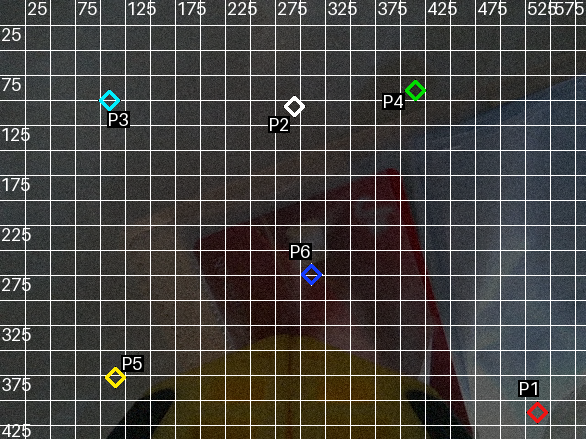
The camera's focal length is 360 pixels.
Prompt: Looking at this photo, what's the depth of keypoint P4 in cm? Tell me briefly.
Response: 9.3 centimeters, roughly.

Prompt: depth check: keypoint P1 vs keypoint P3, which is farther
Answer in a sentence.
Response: It's keypoint P1.

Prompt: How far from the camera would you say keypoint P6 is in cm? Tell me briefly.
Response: Maybe 9.2 centimeters.

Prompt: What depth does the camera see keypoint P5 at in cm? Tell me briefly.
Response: Maybe 9.3 centimeters.

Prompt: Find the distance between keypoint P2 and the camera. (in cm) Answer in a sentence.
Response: Keypoint P2 sits about 8.8 centimeters away.

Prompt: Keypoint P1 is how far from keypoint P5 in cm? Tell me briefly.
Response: About 14.4 centimeters apart.

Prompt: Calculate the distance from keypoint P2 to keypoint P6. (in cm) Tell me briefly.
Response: roughly 4.2 centimeters

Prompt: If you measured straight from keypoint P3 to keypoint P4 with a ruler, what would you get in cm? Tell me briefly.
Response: Straight line: 7.4 centimeters.

